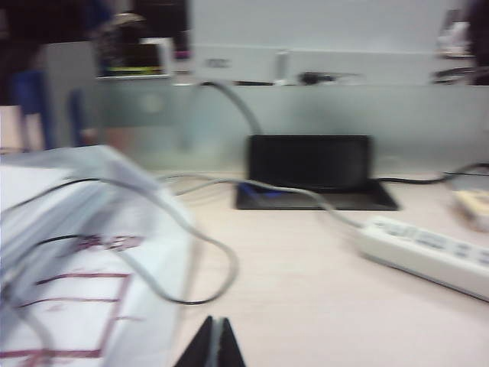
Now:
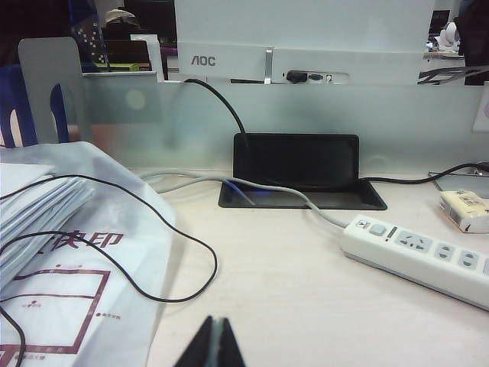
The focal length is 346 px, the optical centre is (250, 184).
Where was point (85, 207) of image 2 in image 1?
[102, 211]
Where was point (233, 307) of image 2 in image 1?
[251, 308]
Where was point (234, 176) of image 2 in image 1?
[249, 177]
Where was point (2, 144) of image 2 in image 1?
[22, 148]
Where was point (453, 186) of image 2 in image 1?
[466, 186]
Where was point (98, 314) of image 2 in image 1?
[120, 318]
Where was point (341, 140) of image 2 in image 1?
[354, 141]
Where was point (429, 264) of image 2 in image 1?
[447, 263]
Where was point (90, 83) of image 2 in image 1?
[106, 87]
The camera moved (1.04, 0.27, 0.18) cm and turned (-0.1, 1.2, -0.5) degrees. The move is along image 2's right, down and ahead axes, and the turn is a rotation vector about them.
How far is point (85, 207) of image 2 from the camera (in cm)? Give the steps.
In image 1: (102, 211)
Lens distortion: small
Without the rotation = (102, 211) rotated by (0.1, -1.2, 0.5) degrees = (93, 209)
Disparity in x = 93 - 85 = 8 px, too small to triangulate
Depth: about 45.2 cm
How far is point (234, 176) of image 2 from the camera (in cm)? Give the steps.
In image 1: (249, 177)
Lens distortion: small
Without the rotation = (249, 177) rotated by (0.1, -1.2, 0.5) degrees = (242, 176)
Disparity in x = 242 - 234 = 8 px, too small to triangulate
Depth: about 63.1 cm
